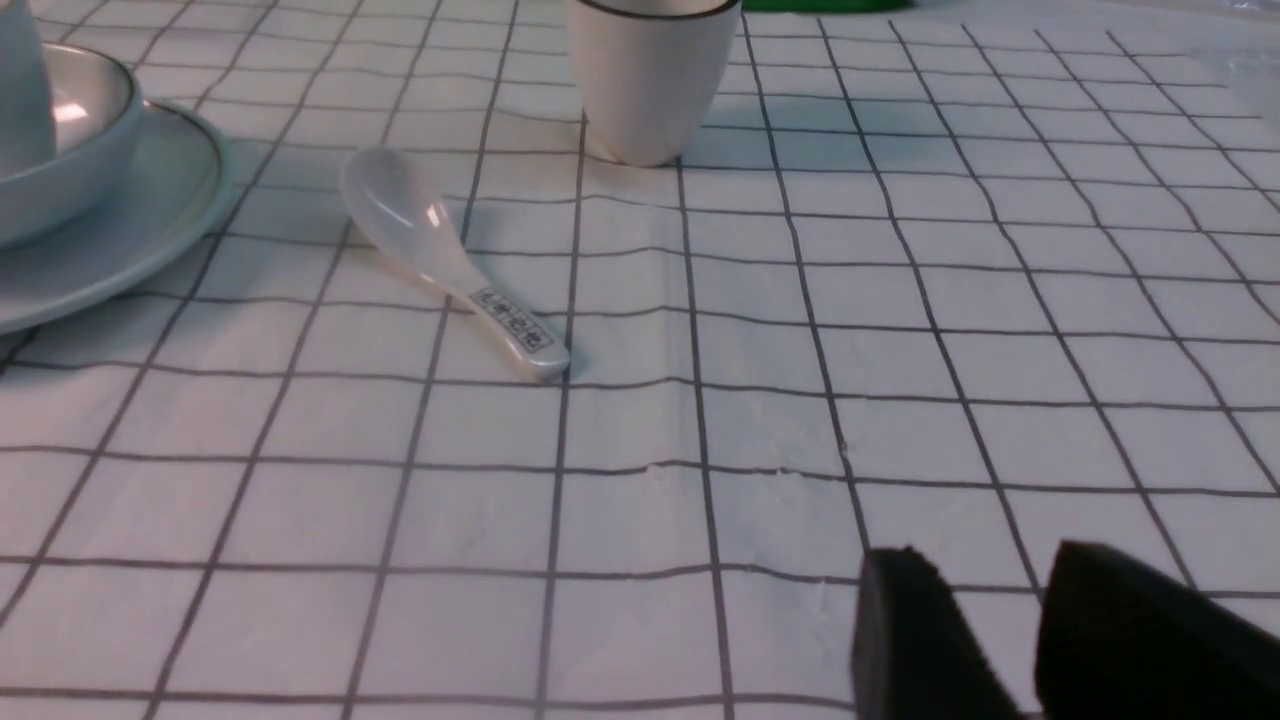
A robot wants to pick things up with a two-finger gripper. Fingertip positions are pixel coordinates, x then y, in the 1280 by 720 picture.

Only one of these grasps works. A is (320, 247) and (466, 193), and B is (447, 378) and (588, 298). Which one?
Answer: A

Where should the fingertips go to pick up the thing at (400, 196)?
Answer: [[326, 250], [471, 198]]

